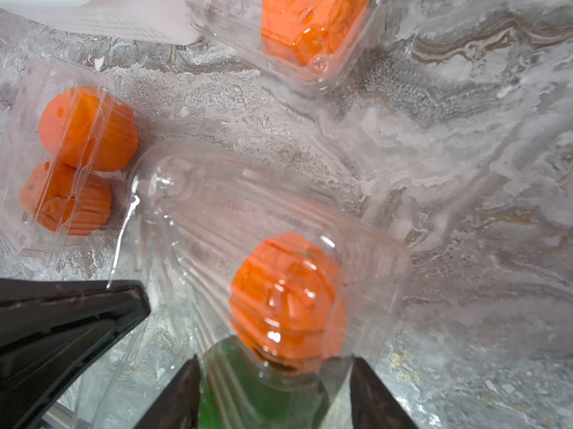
Estimate the straight-line distance from the gripper tips to the bright orange at 71,113. Give it in meters. Just the number.
=> 0.25
How far off are the gripper fingertips from the lumpy orange fruit at 309,18 (meters)? Just the number.
=> 0.17
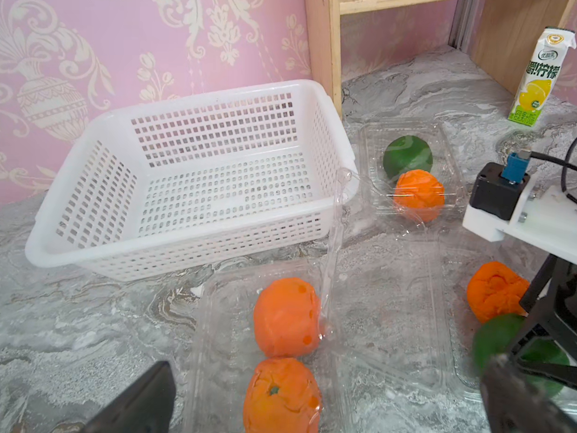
Estimate the straight-line distance from the gripper tips to the bright orange at 284,401. Give it in meters. Just the number.
=> 0.19
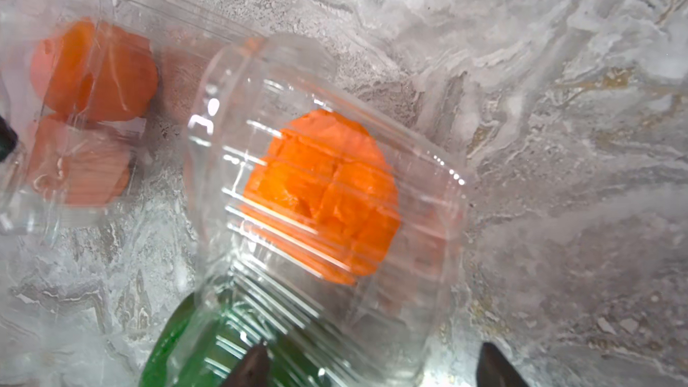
Estimate the straight-line distance from the gripper tips to the lumpy orange fruit at 92,73. Give it in meters. Just the number.
=> 0.27
